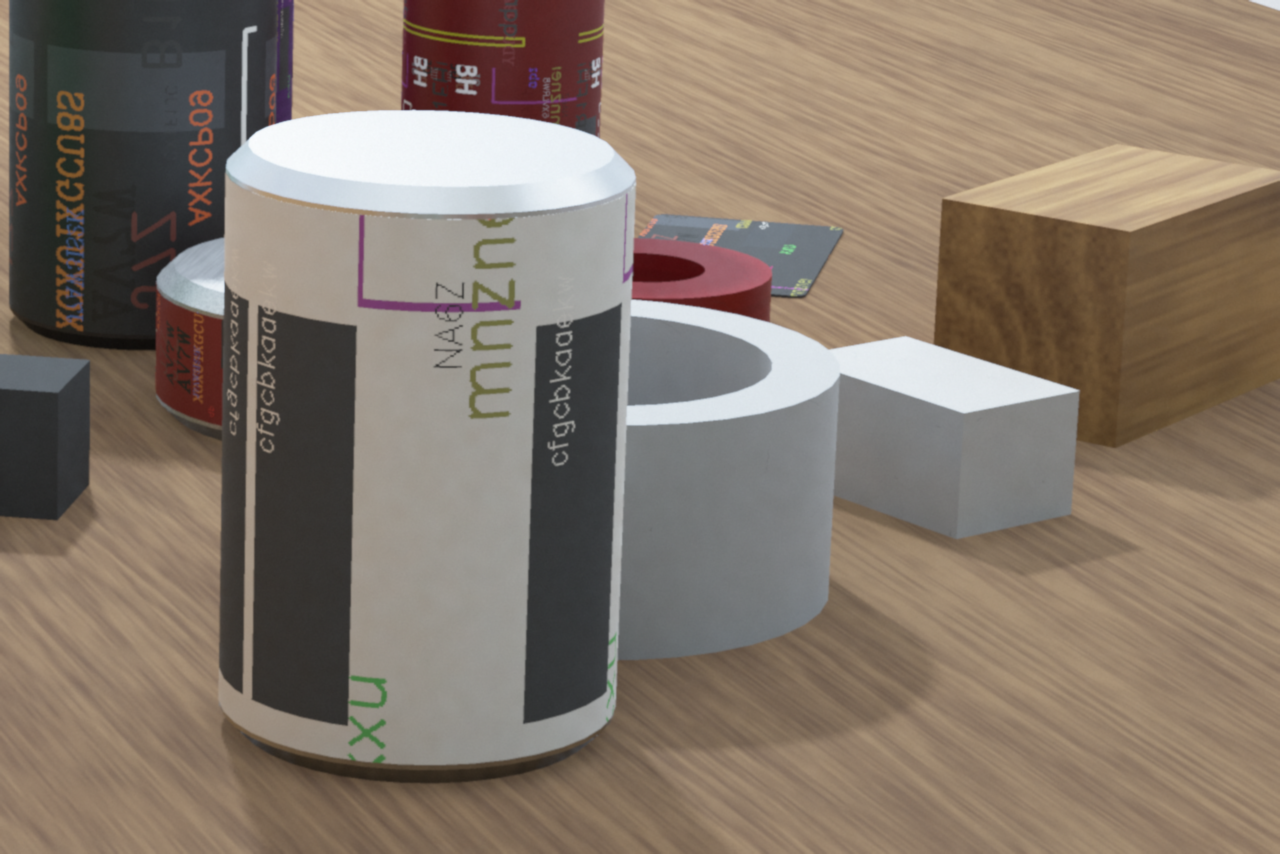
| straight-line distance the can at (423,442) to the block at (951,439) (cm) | 20.7 |
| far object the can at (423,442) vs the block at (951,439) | block |
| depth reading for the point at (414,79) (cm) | 114.5 |
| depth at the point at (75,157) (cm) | 106.1 |
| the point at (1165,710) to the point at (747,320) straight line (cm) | 14.1 |
